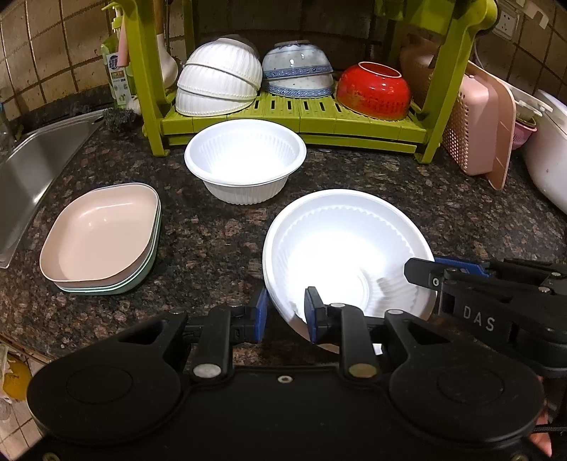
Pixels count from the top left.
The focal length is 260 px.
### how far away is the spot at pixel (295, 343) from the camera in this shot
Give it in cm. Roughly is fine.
Somewhere near 20 centimetres.

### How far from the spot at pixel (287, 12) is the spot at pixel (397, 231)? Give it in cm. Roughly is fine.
The distance is about 52 centimetres.

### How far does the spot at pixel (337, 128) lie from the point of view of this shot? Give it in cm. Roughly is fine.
34 centimetres.

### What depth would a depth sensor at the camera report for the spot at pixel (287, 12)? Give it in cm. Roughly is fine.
42 centimetres or so.

